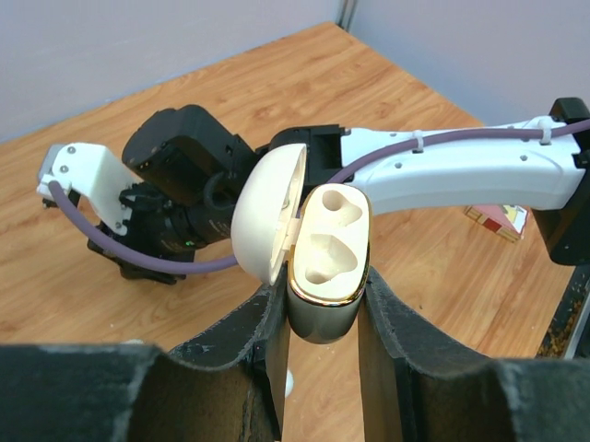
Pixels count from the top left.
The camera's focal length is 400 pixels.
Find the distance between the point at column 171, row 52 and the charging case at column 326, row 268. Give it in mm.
Roughly 661 mm

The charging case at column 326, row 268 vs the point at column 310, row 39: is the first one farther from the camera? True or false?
False

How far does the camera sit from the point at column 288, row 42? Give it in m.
Roughly 0.837 m

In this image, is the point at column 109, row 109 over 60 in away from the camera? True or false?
False

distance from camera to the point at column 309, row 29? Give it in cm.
Roughly 88.5 cm

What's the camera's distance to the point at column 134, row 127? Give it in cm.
Roughly 62.0 cm

